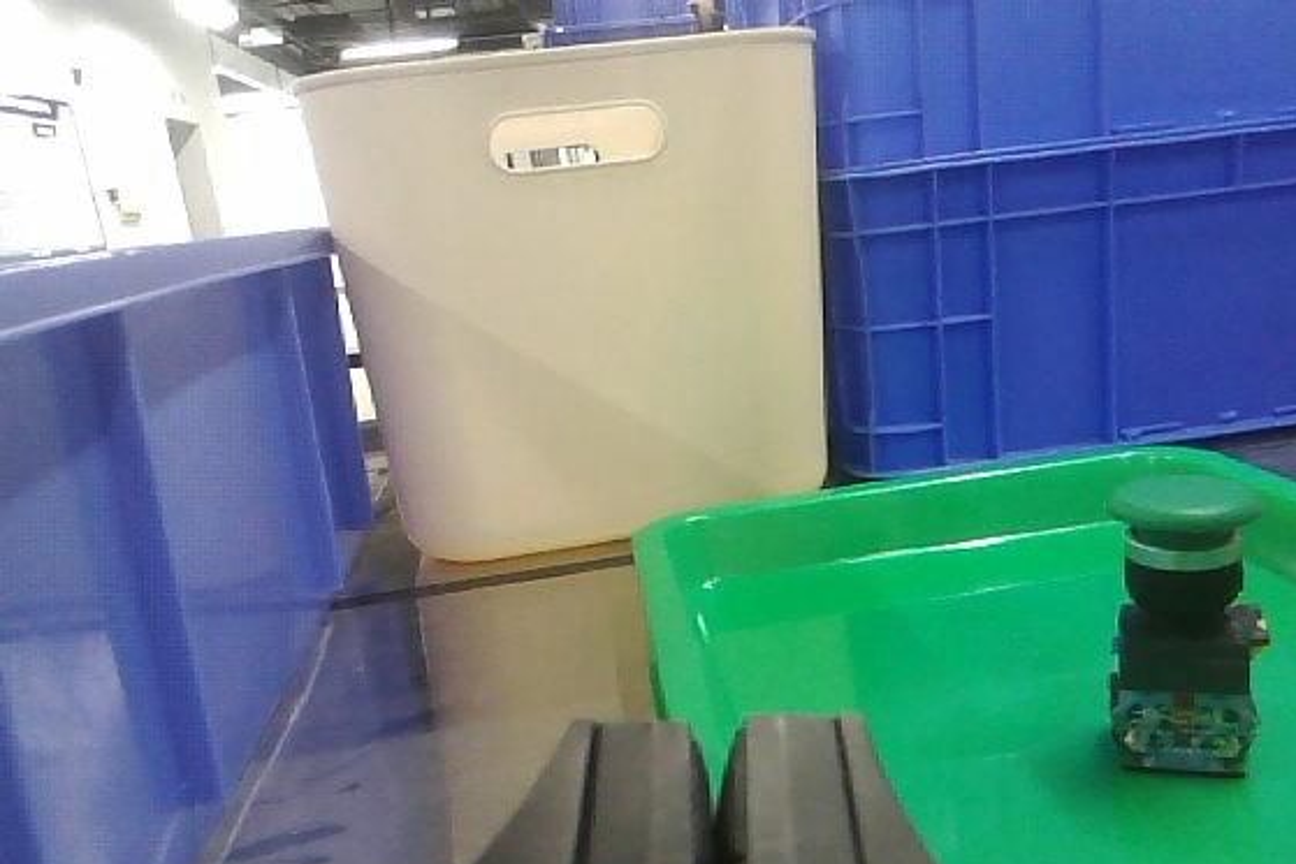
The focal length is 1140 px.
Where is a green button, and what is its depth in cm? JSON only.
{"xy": [1183, 621], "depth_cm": 30.0}
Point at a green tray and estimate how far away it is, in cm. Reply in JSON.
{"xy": [928, 582], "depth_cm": 47.2}
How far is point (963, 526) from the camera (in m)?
0.508
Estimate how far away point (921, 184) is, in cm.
56.5
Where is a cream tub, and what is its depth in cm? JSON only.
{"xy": [583, 279], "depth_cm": 52.4}
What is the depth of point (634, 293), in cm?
53.0
